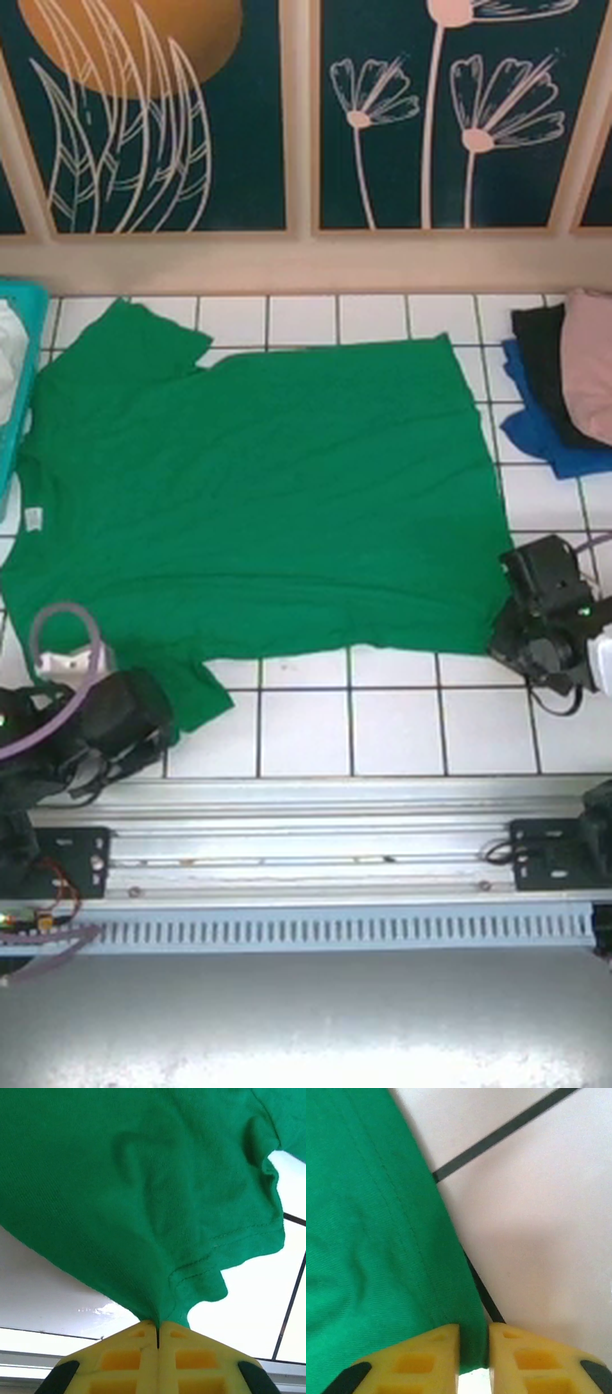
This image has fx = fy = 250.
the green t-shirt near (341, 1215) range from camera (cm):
9.6
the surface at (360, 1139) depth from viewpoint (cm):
9.1
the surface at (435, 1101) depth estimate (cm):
8.3
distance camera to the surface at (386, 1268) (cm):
9.5
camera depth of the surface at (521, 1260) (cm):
8.3
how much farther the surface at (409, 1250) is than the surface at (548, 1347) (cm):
2.3
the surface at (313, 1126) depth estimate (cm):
9.6
